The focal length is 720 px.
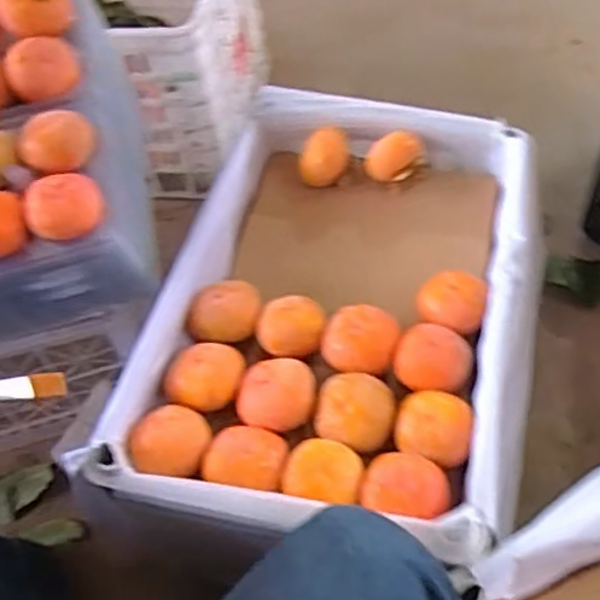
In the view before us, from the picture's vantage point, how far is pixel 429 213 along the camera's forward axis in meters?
0.696

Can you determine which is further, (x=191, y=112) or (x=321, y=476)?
(x=191, y=112)

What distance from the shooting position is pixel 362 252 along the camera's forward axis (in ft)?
2.273

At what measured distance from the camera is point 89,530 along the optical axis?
0.755 meters

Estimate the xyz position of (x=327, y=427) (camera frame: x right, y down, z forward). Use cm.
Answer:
(2.2, 9.8, 56.0)

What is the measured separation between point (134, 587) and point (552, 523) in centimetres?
42.6

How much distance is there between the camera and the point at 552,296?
32.78 inches

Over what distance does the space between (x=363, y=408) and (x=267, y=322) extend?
4.54 inches

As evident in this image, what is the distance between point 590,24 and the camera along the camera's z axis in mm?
1232

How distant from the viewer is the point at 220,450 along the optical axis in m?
0.550

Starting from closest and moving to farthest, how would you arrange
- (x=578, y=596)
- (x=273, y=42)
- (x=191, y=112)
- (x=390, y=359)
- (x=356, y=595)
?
(x=356, y=595) < (x=578, y=596) < (x=390, y=359) < (x=191, y=112) < (x=273, y=42)

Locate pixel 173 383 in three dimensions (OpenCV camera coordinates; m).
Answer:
(-0.099, 0.065, 0.584)

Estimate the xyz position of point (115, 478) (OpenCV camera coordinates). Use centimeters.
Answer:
(-12.9, 12.6, 53.1)

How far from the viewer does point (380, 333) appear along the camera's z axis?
22.95 inches

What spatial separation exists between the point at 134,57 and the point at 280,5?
2.143ft

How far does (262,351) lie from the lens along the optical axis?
62.3cm

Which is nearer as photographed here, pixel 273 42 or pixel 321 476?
pixel 321 476

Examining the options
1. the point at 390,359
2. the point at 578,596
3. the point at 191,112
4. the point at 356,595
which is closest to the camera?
the point at 356,595

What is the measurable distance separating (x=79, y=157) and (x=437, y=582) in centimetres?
43.3

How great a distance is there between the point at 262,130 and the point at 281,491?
0.375 metres

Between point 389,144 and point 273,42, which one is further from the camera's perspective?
point 273,42

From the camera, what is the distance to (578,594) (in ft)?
1.662

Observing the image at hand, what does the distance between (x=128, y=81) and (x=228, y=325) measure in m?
0.359
